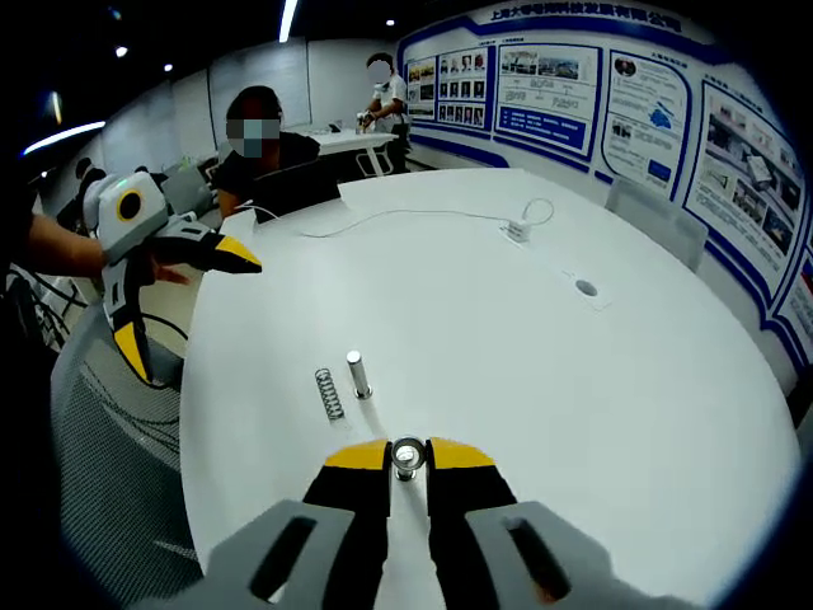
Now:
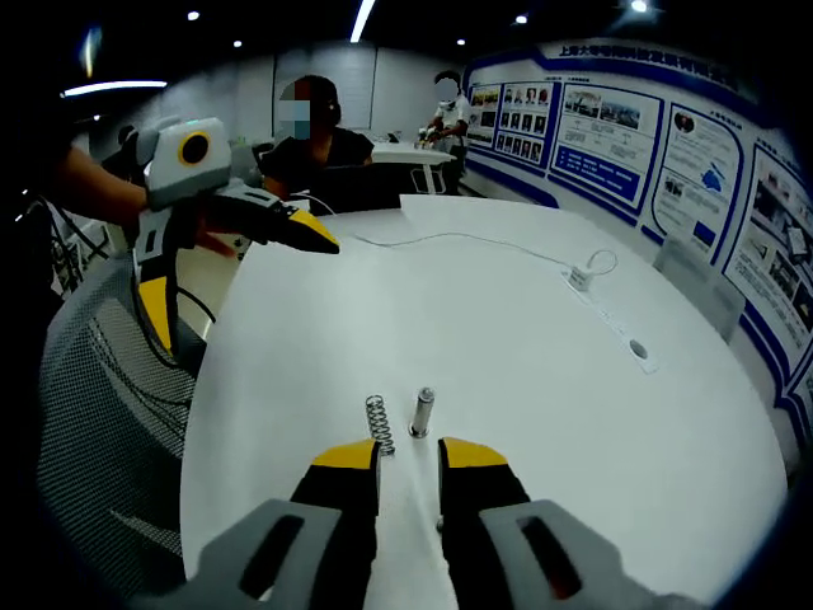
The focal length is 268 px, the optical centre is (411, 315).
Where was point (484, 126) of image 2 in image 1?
[424, 100]
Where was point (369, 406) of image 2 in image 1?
[319, 379]
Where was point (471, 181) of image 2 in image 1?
[419, 155]
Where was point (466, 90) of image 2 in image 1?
[401, 68]
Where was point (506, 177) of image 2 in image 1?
[453, 145]
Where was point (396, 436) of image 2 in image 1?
[347, 402]
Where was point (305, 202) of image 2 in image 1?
[250, 212]
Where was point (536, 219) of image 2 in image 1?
[473, 181]
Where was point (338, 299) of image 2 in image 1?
[288, 294]
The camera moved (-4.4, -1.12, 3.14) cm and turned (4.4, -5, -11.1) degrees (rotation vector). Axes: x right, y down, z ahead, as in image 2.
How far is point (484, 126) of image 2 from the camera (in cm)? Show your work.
Same point in image 1: (424, 100)
Lens distortion: too large to triangulate
Depth by eye: about 314.0 cm
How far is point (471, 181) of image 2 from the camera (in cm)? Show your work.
Same point in image 1: (419, 155)
Lens distortion: too large to triangulate
Depth by eye: about 389.2 cm
